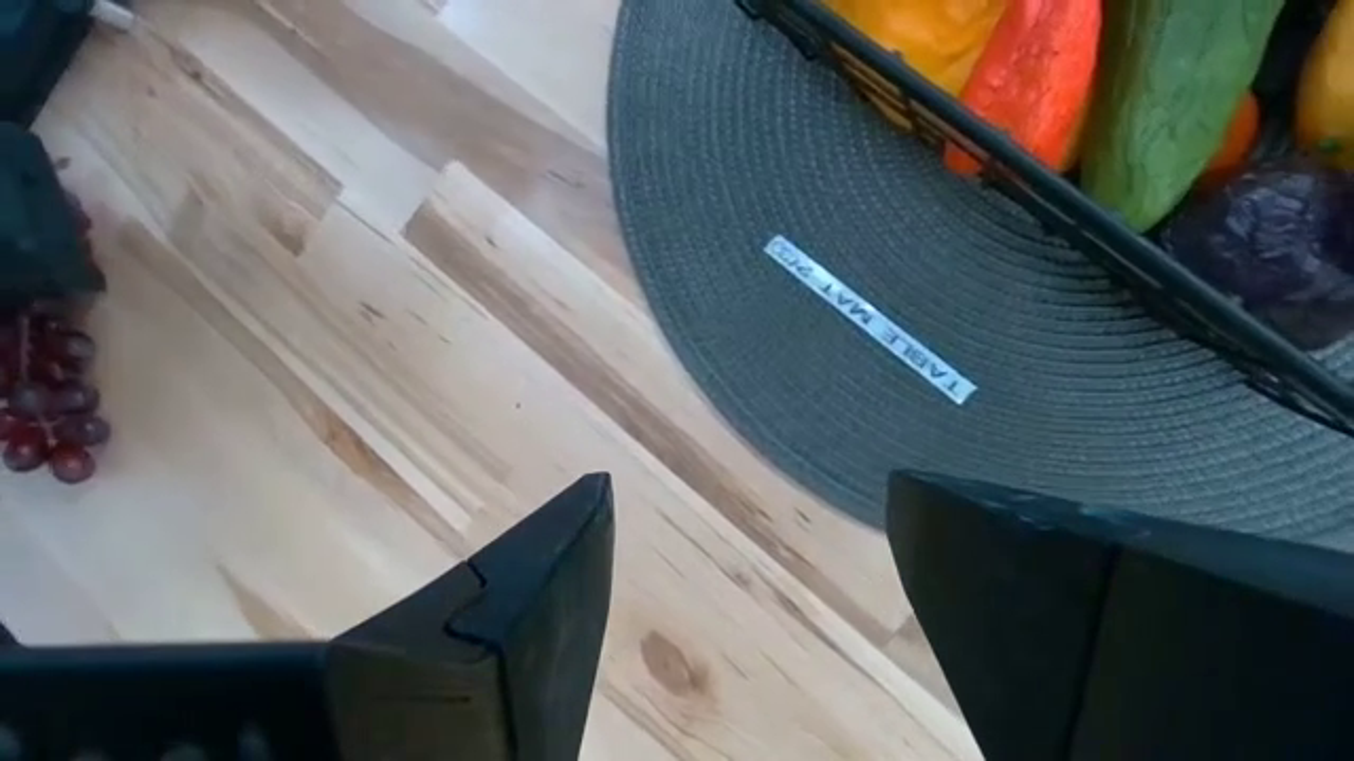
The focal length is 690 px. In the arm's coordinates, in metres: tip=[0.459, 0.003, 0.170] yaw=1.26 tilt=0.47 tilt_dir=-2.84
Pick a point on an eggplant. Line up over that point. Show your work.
Eggplant: pixel (1261, 235)
Going straight down, the gripper lands at: (840, 437)
Gap right in the image ≈ 0.117 m
Gap up in the image ≈ 0.061 m
Image right, in the arm's axes = (cos(yaw), sin(yaw)) = (cos(1.26), sin(1.26)) = (0.306, 0.952)
Image up, in the arm's axes = (-sin(yaw), cos(yaw)) = (-0.952, 0.306)
Move = gap right * image right + gap up * image up = 0.117 * (0.306, 0.952) + 0.061 * (-0.952, 0.306) = (-0.022, 0.130) m
Goal = tip + move = (0.459, 0.003) + (-0.022, 0.130) = (0.437, 0.133) m
Distance to move = sqrt((-0.022)^2 + 0.130^2) = 0.132 m
Lined up before moving (within 0.02 m)? 0.132 >= 0.02, so no
